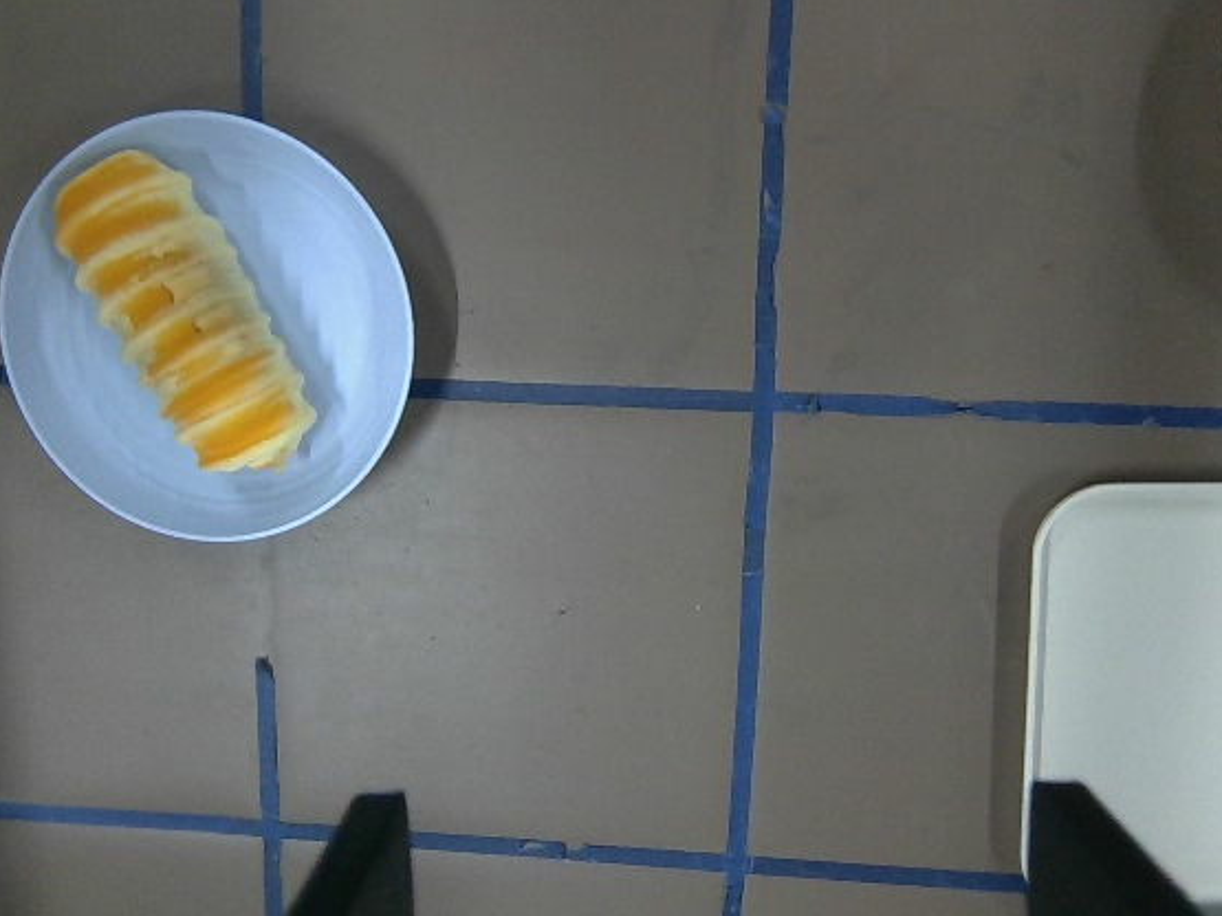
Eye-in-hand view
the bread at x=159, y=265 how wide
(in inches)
roughly 2.5 in
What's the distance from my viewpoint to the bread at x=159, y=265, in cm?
roughly 45.2 cm
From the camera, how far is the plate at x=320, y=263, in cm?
roughly 48.8 cm
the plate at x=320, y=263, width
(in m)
roughly 0.195 m
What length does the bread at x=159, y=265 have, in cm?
roughly 15.5 cm
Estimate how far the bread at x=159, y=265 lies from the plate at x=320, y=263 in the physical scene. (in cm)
roughly 7.0 cm
